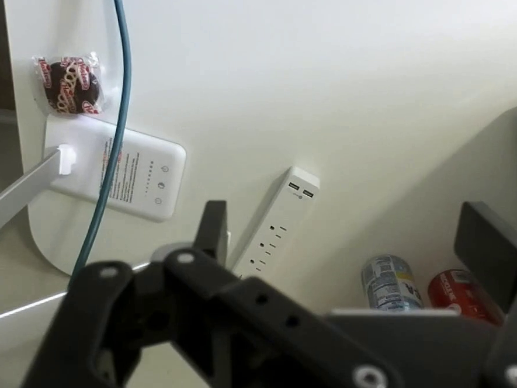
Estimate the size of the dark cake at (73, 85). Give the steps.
Actual span ~ 7.0 cm
Opposite edges: (42, 87), (100, 84)
Span in pixels = sqrt((100 - 42)**2 + (87 - 84)**2) = 58 px
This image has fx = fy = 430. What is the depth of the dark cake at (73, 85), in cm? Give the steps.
Distance from the camera = focal length * actual span / span in pixels = 430 * 7.0 / 58 = 51.9 cm
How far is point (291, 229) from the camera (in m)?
0.542
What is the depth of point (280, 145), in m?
0.528
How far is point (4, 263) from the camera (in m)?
0.667
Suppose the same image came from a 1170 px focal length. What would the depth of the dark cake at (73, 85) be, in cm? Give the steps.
Distance from the camera = focal length * actual span / span in pixels = 1170 * 7.0 / 58 = 141.2 cm
